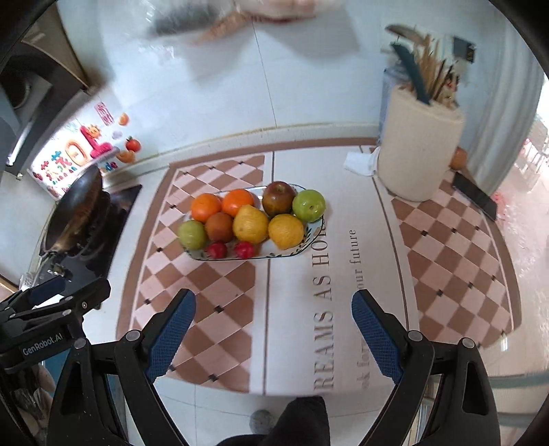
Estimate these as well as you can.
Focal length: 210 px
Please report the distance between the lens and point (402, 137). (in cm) Roughly 29.3 cm.
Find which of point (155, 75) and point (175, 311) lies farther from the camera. Point (155, 75) lies farther out.
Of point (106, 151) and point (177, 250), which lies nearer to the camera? I'd say point (177, 250).
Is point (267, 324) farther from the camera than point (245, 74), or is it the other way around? Probably point (245, 74).
